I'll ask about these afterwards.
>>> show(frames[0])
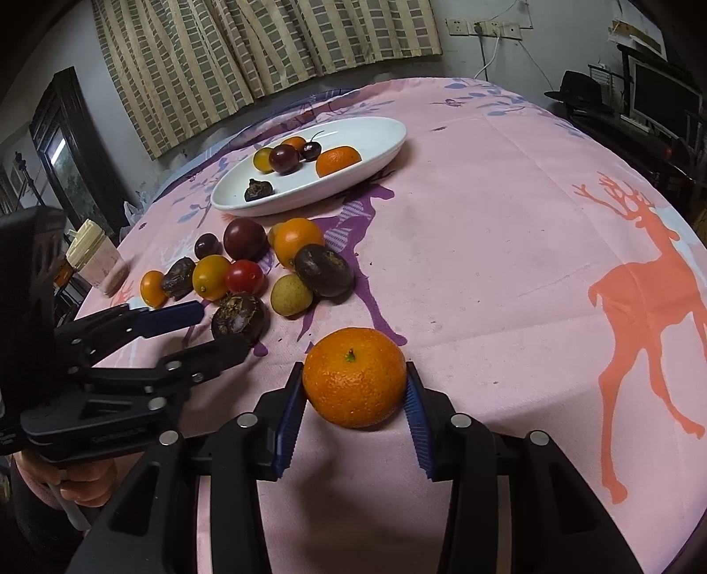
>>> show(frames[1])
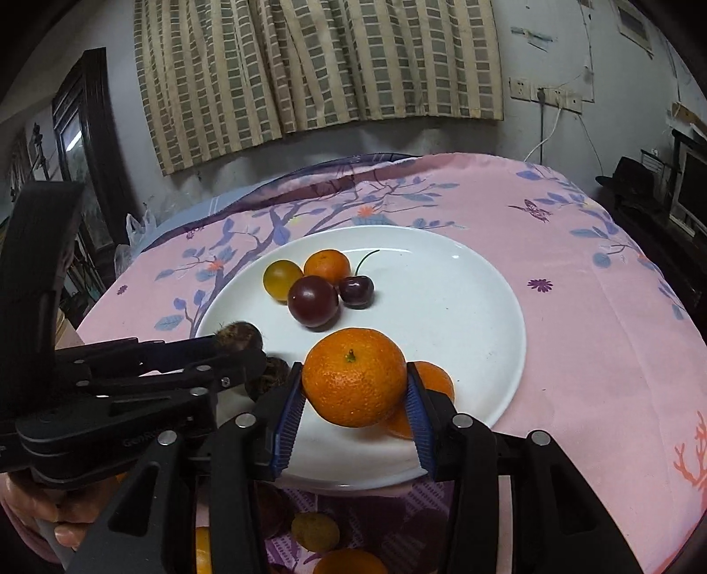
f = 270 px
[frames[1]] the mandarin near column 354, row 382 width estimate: 4 centimetres
